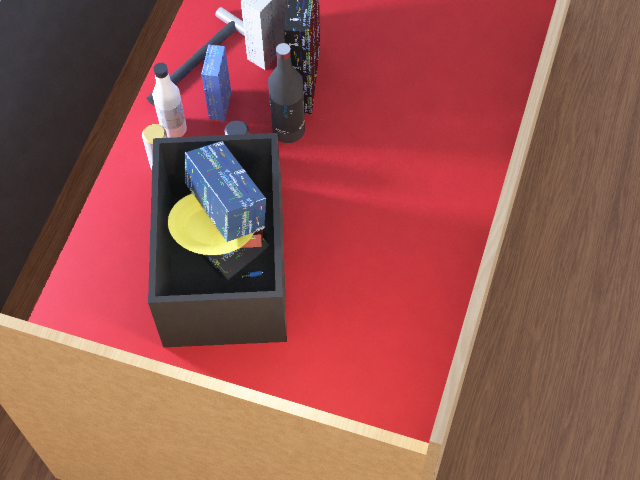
Ranking the hammer at <200, 54> and point <209, 447> by depth, the farther comes out as the hammer at <200, 54>.
The depth at the box at <225, 191> is 7.4 ft.
Going straight from the hammer at <200, 54> to the box at <225, 191> covers 1.9 ft.
